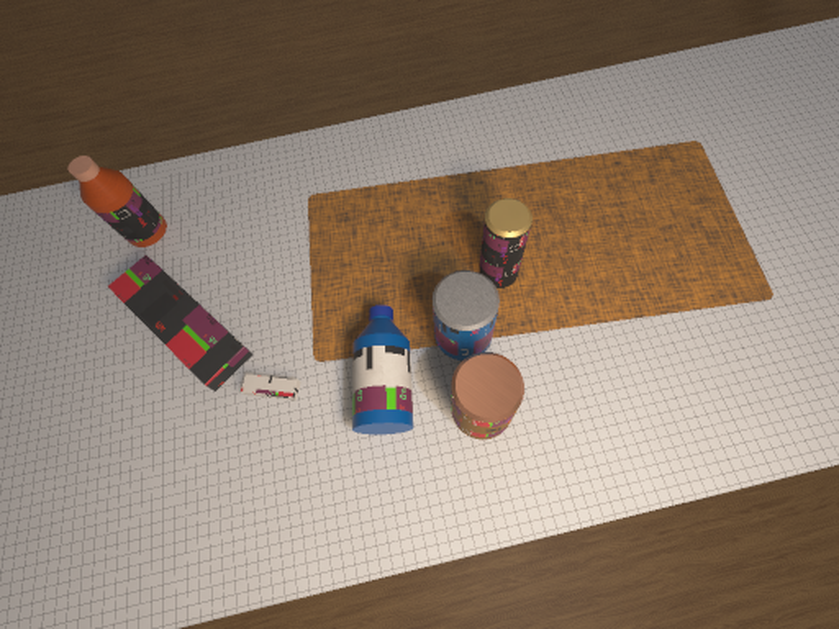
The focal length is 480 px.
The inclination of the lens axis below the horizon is 66°.
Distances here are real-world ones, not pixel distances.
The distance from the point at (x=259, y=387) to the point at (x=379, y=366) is 16.6 cm.
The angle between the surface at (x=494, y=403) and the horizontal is 0°.
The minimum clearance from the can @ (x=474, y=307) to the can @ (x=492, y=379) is 2.6 cm.
